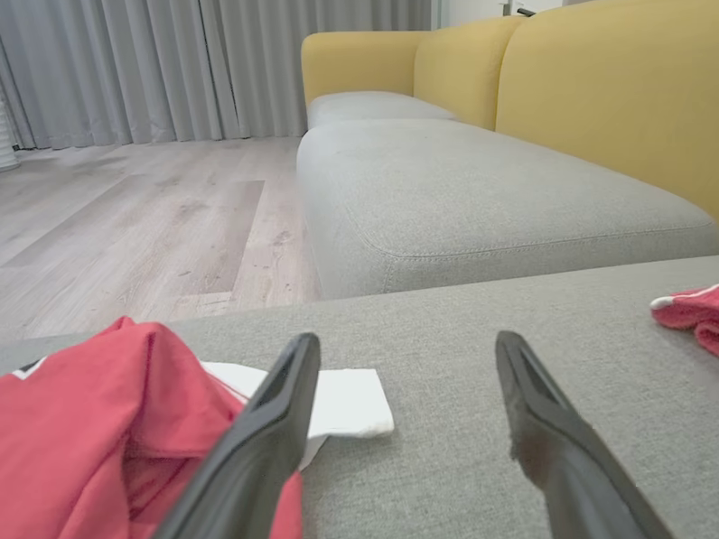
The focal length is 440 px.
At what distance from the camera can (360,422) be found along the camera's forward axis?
0.19 meters

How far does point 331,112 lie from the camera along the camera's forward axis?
71.22 inches

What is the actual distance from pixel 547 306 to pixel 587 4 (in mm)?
1119

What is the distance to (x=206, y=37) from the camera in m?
3.17

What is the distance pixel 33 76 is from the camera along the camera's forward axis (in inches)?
123.51

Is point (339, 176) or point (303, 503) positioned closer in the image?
point (303, 503)

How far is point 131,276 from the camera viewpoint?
4.243 feet

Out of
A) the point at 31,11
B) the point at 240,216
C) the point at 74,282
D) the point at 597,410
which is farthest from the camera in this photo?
the point at 31,11

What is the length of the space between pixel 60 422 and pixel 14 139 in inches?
155.38

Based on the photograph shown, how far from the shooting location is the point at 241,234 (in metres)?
1.57

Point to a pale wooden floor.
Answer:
(53, 238)

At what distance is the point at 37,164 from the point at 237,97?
1.31m

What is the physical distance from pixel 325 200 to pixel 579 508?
0.80m

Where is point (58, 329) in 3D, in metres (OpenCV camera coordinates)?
(-0.682, 0.140, 1.050)

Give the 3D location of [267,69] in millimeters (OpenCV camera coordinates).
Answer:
(-631, -1391, 3294)

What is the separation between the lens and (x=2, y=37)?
9.947 feet

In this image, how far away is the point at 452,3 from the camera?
109.59 inches

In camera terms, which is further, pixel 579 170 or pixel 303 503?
pixel 579 170
